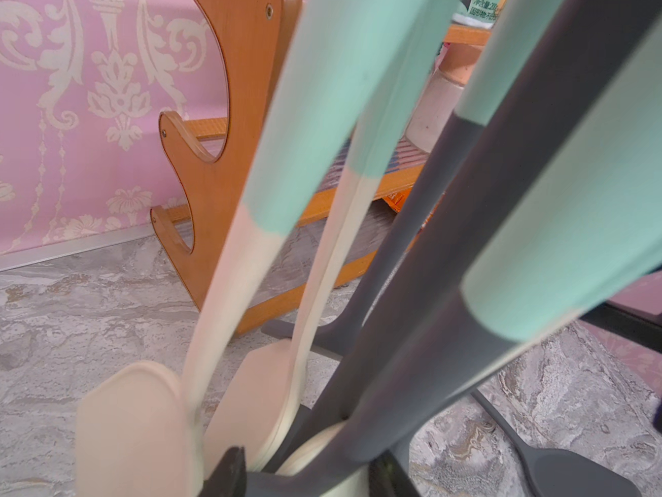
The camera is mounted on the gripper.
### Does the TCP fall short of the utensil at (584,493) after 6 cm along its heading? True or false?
true

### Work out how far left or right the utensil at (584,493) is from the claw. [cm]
27.7 cm to the right

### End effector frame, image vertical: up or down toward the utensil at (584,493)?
down

